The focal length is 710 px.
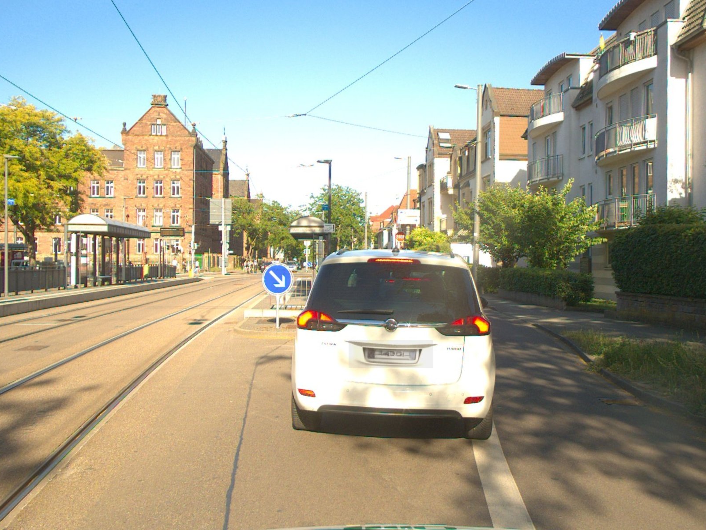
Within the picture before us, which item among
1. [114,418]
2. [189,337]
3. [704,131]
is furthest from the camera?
[704,131]

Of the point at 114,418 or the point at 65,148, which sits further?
the point at 65,148

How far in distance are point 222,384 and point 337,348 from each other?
3.50 m

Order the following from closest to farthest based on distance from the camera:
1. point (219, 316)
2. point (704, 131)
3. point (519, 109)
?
1. point (219, 316)
2. point (704, 131)
3. point (519, 109)

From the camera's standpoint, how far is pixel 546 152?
3815 centimetres

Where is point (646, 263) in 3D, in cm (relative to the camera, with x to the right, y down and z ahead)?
(718, -4, 1735)

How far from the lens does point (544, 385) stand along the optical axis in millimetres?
9474

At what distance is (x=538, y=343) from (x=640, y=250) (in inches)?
196

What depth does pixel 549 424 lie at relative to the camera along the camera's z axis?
7056mm

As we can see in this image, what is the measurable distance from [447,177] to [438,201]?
3.69 m

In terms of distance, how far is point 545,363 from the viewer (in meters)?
11.6

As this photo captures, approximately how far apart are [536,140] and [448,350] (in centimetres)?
3568

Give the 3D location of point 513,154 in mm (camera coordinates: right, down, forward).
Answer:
(11226, -7371, 49724)

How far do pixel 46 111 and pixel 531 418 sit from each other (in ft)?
185

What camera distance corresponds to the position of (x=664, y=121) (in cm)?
2505

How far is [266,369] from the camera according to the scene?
10.1 meters

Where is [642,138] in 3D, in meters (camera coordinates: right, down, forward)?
(10.67, -4.46, 26.10)

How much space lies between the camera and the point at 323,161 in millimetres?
25319

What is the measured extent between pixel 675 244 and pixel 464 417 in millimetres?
11542

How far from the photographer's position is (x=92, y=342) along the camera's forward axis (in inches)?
531

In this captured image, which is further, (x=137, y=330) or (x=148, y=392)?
(x=137, y=330)

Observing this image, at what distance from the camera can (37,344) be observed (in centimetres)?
1324

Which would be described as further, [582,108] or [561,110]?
[561,110]
